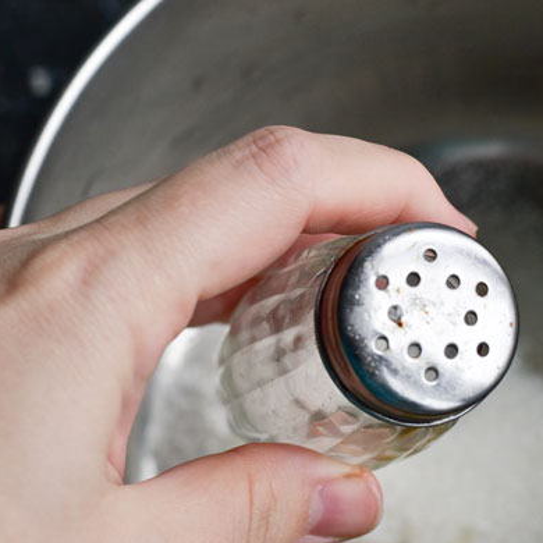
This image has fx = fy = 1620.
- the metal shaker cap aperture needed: 40 millimeters
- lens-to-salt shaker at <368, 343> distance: 319 millimeters
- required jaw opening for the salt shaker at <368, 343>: 45 millimeters
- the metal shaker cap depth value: 322 millimeters
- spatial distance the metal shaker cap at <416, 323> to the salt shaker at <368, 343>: 11 millimeters
